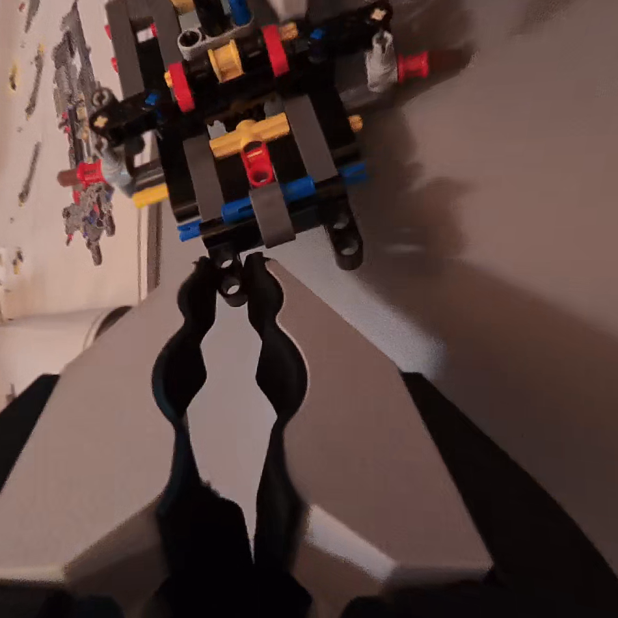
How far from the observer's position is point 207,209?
14.3 centimetres

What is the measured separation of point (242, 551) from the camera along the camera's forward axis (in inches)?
6.22

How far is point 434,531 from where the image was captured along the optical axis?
7.1 cm

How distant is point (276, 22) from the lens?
0.500 feet

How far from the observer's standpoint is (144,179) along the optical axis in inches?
6.10

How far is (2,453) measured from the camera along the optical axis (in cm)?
7.3

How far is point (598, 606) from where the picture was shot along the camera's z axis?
0.213 feet

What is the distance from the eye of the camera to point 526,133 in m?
0.142

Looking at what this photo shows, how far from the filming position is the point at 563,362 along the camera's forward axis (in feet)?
0.435
